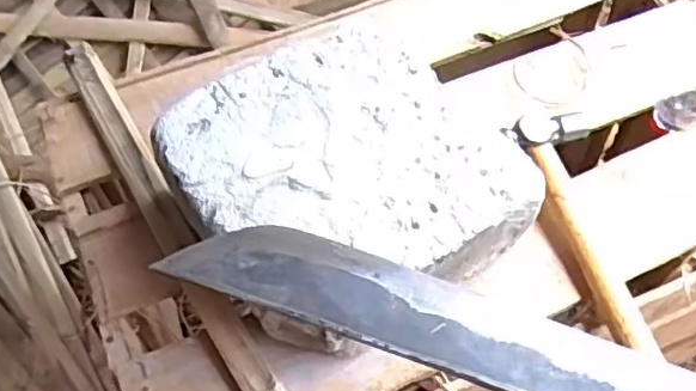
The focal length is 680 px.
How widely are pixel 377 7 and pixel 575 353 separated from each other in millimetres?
471

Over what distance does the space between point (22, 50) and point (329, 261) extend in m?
0.813

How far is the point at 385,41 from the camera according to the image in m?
0.485

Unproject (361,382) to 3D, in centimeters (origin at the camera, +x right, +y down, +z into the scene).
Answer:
(0.9, 12.3, 44.6)

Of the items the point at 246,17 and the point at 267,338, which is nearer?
the point at 267,338

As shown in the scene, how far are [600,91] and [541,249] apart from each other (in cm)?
16.7

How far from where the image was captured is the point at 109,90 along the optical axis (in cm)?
57.4

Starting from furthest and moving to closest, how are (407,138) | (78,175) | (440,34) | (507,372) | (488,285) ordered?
(440,34), (78,175), (488,285), (407,138), (507,372)

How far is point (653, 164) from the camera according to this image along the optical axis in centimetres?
54.8

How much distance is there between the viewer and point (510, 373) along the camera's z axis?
0.228m

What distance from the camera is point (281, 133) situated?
0.439 meters

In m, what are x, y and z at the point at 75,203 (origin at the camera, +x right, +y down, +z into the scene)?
(-0.215, 0.007, 0.536)

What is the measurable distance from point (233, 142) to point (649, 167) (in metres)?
0.333

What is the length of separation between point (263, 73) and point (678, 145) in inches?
13.74

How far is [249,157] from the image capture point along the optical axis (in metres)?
0.430

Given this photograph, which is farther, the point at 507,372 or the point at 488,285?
the point at 488,285

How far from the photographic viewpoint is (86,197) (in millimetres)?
550

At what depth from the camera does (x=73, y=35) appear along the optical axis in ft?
3.068

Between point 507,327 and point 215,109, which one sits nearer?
point 507,327

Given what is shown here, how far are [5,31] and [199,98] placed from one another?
2.076 ft

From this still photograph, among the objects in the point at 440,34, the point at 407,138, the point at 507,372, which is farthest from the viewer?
the point at 440,34

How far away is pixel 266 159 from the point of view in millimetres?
428

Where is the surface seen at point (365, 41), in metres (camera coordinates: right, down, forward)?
(0.012, -0.110, 0.485)
